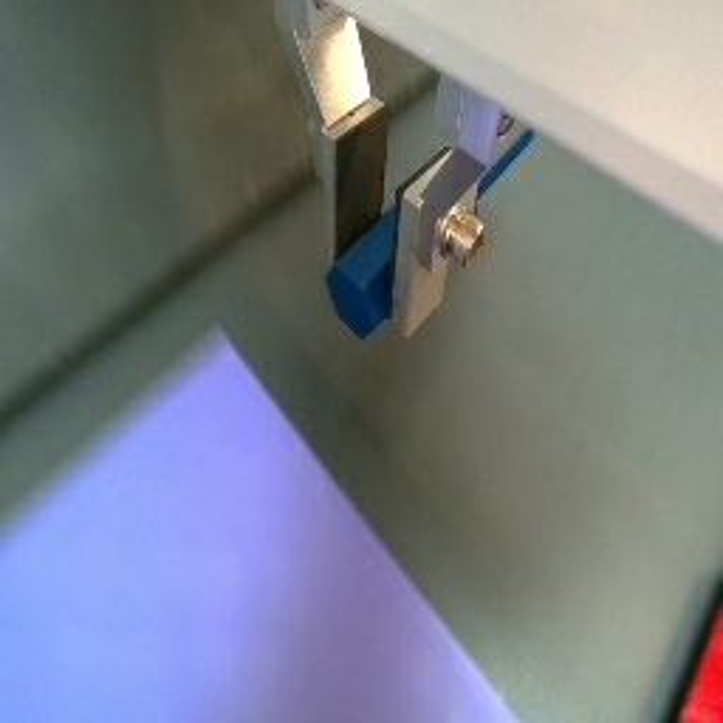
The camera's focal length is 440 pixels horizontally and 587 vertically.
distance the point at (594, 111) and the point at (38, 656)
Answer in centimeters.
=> 11.9 cm.
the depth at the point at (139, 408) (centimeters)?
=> 17.1 cm.
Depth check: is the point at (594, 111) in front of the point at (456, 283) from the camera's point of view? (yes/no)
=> Yes.
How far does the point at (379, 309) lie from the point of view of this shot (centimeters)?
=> 14.7 cm.
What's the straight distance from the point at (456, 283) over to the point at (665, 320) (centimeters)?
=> 9.0 cm.
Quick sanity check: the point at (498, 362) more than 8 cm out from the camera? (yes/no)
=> Yes.
